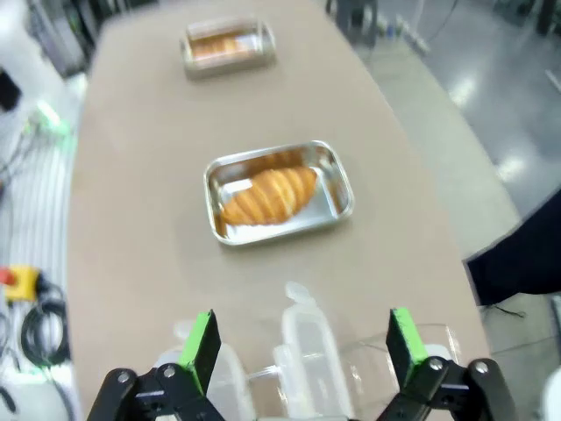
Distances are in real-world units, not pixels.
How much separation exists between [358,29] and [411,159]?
1811 mm

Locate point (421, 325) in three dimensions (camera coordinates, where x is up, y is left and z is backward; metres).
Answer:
(-0.129, -0.180, -0.351)

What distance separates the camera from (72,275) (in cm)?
43.8

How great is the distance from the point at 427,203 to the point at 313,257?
181 millimetres

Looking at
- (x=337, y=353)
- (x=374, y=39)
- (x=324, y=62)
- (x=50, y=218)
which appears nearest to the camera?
(x=337, y=353)

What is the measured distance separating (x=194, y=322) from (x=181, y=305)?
3.0 cm

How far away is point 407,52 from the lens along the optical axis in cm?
174.4

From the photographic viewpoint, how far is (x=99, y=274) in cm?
43.5

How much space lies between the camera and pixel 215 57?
1.849ft

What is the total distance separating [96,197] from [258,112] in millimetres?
318

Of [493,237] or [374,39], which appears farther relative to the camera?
[374,39]

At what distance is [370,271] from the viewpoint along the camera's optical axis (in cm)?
38.9

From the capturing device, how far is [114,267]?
1.434ft

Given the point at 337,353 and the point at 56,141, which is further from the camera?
the point at 56,141

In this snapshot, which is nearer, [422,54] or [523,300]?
[523,300]

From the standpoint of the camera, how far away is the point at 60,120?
0.72 meters

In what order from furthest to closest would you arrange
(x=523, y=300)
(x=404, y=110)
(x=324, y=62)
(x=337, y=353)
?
(x=404, y=110) → (x=523, y=300) → (x=324, y=62) → (x=337, y=353)

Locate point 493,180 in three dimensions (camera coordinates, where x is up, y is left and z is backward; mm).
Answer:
(195, -1057, -1289)

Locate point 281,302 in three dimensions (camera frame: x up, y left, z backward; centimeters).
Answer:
(-10.1, -0.9, -38.7)

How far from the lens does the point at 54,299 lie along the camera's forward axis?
1.728 feet

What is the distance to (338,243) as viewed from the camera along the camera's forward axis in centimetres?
41.1

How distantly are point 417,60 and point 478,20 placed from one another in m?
1.09

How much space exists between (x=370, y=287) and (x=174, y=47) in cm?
68.2
